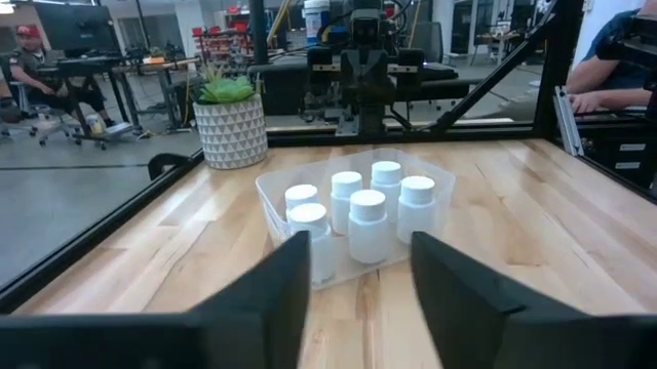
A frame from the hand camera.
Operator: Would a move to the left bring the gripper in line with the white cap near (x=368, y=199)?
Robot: No.
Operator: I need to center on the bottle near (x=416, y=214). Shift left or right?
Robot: To bring the tool in line with the bottle near (x=416, y=214), nudge it right.
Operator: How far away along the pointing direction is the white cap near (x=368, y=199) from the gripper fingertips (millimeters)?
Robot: The forward distance from the fingertips along the tool axis to the white cap near (x=368, y=199) is 215 millimeters.
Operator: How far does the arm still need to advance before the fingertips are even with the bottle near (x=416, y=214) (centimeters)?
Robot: The bottle near (x=416, y=214) lies ahead of the gripper tips, along the gripper axis, by 22.3 centimeters.
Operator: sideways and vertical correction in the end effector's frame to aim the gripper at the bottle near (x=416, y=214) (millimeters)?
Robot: To center the bottle near (x=416, y=214) on the tool axis, the gripper moves 78 millimeters to the right and 90 millimeters down.
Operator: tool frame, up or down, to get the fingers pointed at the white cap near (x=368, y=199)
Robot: In the end effector's frame, pointing straight at the white cap near (x=368, y=199) requires the gripper to move down.
